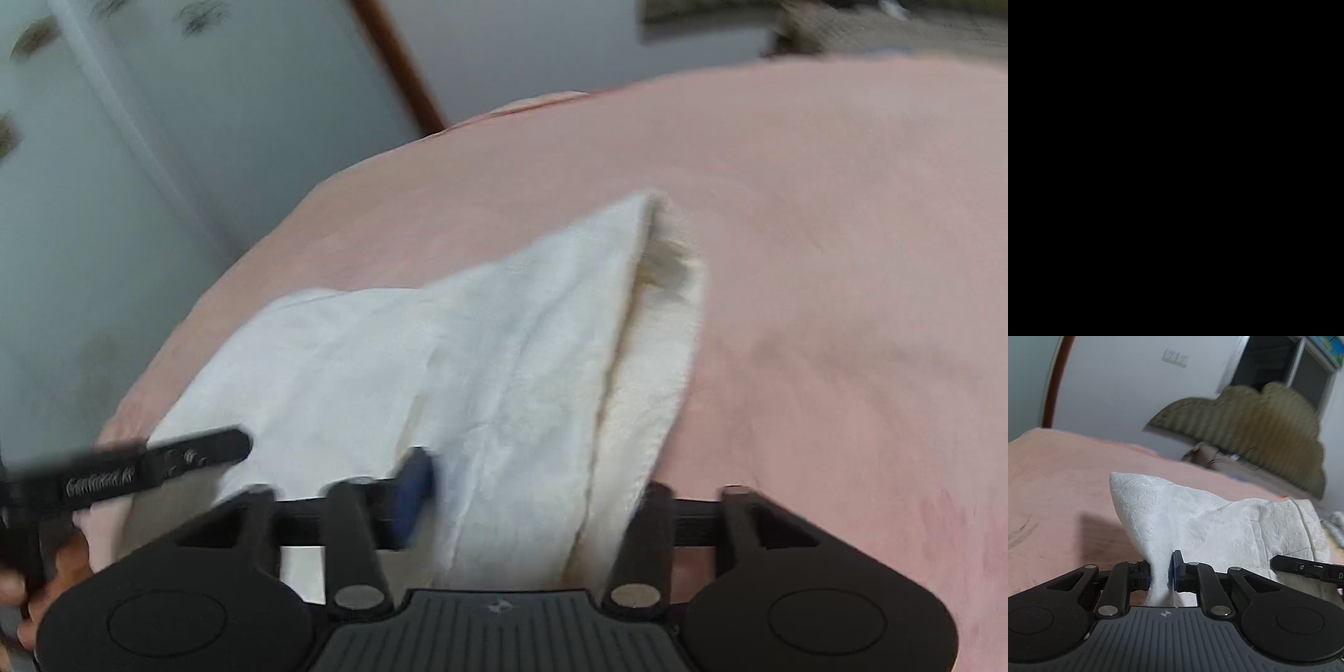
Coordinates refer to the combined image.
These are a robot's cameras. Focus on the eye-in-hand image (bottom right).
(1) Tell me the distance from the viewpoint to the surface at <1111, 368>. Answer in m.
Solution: 0.938
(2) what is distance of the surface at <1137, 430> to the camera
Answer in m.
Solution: 1.197
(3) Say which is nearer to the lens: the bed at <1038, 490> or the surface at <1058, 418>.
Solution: bed at <1038, 490>
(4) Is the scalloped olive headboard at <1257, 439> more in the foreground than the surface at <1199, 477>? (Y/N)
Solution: N
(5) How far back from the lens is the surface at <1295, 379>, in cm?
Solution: 111.8
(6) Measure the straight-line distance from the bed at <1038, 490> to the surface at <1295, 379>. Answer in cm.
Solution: 181.0
